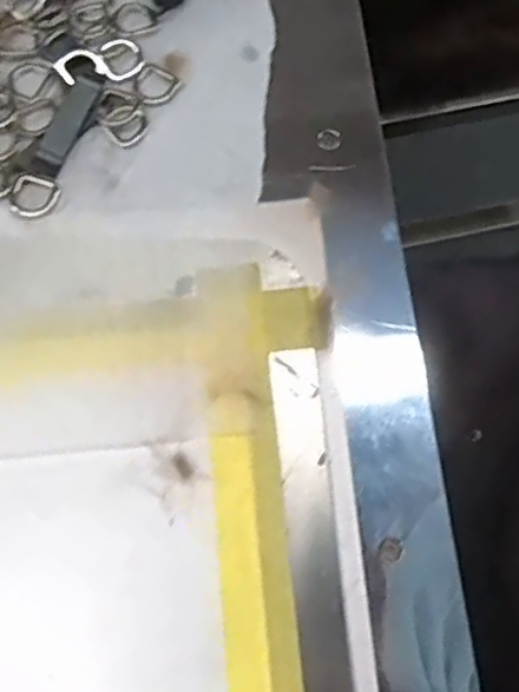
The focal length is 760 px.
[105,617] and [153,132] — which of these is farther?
[153,132]

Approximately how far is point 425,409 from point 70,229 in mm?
154

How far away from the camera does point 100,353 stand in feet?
0.95

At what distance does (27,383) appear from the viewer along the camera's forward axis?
287 mm

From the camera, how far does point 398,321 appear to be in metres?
0.29

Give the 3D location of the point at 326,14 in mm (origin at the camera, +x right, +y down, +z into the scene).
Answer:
(30, -148, 324)

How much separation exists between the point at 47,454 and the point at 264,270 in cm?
10.5

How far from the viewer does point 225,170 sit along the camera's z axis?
0.31 m

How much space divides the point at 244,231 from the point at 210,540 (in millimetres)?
116

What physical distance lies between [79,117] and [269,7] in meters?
0.10

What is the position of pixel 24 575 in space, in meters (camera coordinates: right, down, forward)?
(-0.080, 0.077, 0.272)

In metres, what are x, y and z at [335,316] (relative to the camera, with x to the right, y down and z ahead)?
(0.029, -0.012, 0.292)

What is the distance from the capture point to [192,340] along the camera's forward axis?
28.9 cm

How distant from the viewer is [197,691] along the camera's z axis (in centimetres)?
26.4

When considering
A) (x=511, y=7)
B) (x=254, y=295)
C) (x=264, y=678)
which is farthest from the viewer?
(x=511, y=7)

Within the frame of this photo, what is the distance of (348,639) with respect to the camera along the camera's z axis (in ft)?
0.87

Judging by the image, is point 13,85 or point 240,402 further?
point 13,85

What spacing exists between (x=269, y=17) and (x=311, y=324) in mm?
142

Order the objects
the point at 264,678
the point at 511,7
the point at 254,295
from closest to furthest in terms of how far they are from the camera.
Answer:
the point at 264,678, the point at 254,295, the point at 511,7

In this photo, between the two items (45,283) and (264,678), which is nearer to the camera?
(264,678)

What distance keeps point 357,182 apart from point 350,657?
6.72 inches

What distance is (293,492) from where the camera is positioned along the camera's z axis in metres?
0.28

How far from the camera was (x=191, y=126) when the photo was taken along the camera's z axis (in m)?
0.31
